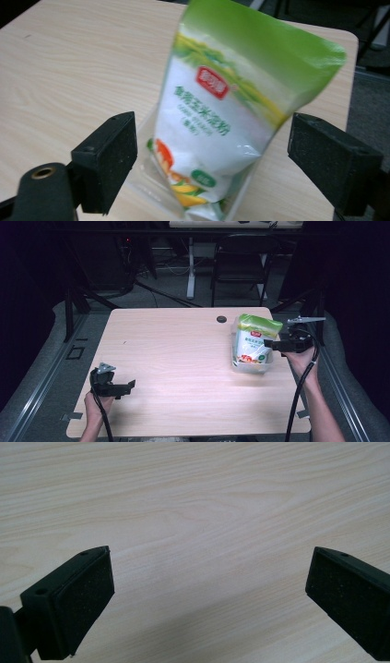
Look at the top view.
Operator: What is the depth value of the bag at <221, 120>?
Robot: about 0.174 m
Operator: Quick one: depth of the spot at <70, 98>?
Robot: about 0.365 m
Operator: Please report the distance between the lens and the spot at <269, 75>.
Robot: about 0.145 m
Operator: So how far away from us is the spot at <41, 47> in this picture?
Robot: about 0.462 m
Operator: How far into the scene is the spot at <72, 145>, counting from the camera?
Robot: about 0.312 m
Operator: What's the camera depth reading for the spot at <284, 53>?
Robot: about 0.139 m
Operator: how far away is the spot at <53, 15> from the camera in this shot
Robot: about 0.532 m
Operator: Please tell me the depth of the spot at <107, 201> as seen from the camera.
Robot: about 0.070 m
